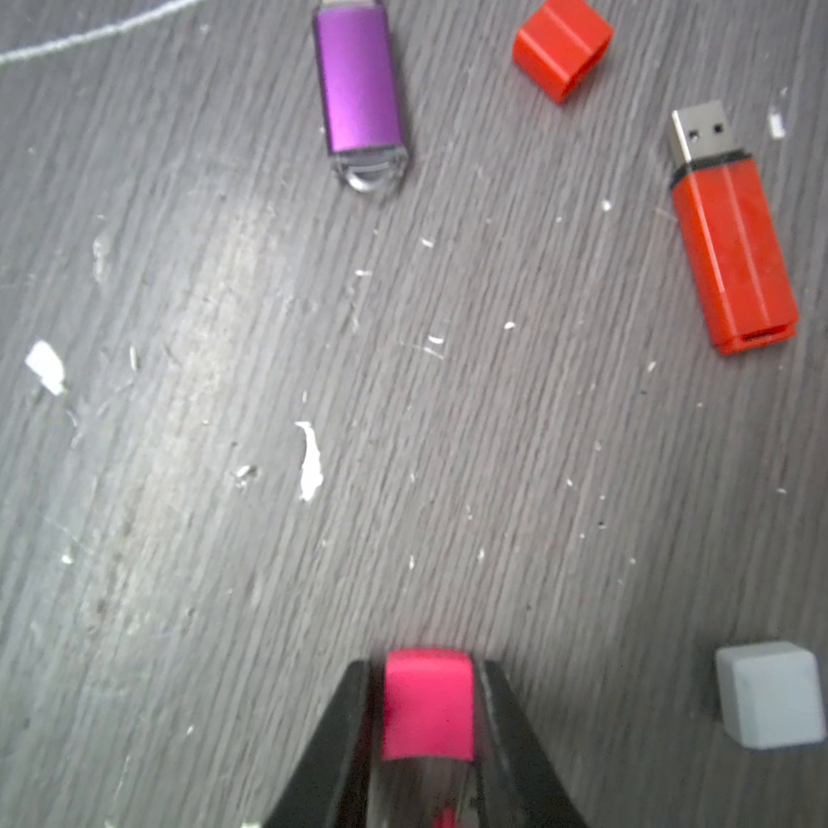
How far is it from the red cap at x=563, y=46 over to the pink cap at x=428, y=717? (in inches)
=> 5.3 in
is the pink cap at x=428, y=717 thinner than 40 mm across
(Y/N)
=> Y
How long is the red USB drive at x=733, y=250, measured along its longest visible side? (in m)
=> 0.053 m
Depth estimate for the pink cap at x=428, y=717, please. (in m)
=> 0.088 m
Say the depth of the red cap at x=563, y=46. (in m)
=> 0.104 m
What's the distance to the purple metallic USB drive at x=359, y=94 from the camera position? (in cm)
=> 10.2 cm
